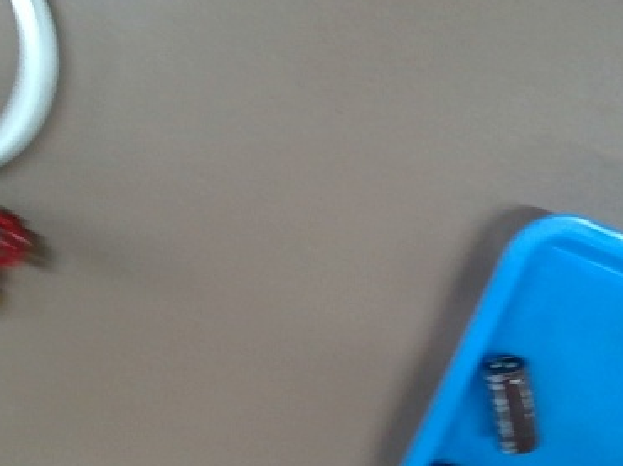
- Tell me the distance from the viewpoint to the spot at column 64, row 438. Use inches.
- 18.4 inches
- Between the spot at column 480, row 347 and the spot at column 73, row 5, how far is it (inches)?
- 13.0 inches
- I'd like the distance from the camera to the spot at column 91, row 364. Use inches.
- 17.9 inches
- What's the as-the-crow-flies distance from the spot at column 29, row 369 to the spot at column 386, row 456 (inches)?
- 10.4 inches
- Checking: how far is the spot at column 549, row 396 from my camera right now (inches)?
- 17.5 inches
